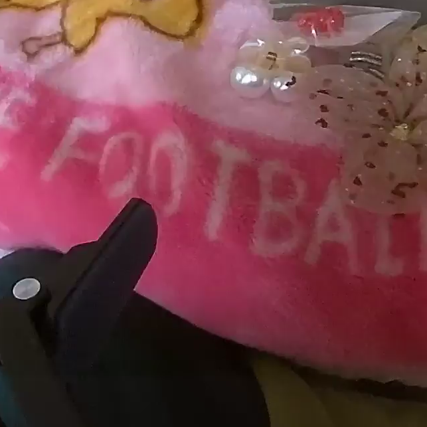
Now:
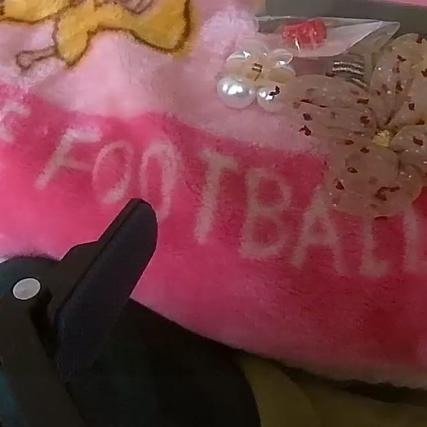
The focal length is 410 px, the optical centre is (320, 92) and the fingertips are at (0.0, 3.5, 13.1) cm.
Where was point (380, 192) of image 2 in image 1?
[398, 188]
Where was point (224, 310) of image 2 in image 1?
[234, 308]
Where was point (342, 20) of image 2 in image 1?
[360, 8]
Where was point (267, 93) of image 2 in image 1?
[283, 84]
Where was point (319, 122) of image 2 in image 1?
[336, 114]
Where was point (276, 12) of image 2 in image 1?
[291, 0]
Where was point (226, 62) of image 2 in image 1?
[240, 51]
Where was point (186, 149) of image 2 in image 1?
[197, 141]
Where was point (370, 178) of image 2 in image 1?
[388, 173]
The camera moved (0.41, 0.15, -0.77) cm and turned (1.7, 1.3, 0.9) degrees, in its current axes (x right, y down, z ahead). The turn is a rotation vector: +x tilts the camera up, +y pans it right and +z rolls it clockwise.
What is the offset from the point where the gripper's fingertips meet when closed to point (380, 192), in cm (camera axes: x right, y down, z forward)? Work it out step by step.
In image 1: (398, 188)
Lens distortion: small
Corrected for the turn = (398, 188) rotated by (-1.7, -1.3, -0.9) degrees = (391, 199)
Shift in x = 391 - 380 = 11 px
Pixels from centre = 391 - 320 = 71 px
Depth = (focal length * move right - pixels from centre * move ahead) / shift = (410 * 0.41 - 71 * (-0.77)) / 11 = (168.1 - (-54.67)) / 11 = 222.77 / 11 = 20.3 cm
Right of the camera: about 3.0 cm
Down from the camera: about 5.1 cm
From the fingertips = (right, down, depth) - fingertips = (3.0, 5.1, 20.3) - (0.0, 3.5, 13.1) = (3.0, 1.6, 7.2) cm
If I closed now, would that point be between the fingertips? no
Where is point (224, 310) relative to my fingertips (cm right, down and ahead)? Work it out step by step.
In image 1: (234, 308)
Lens distortion: too large to triangulate
Depth by eye: about 17.5 cm
Right of the camera: about -4.7 cm
Down from the camera: about 10.6 cm
From the fingertips = (right, down, depth) - fingertips = (-4.7, 10.6, 17.5) - (0.0, 3.5, 13.1) = (-4.7, 7.1, 4.4) cm
If I closed now, would that point be between the fingertips? no
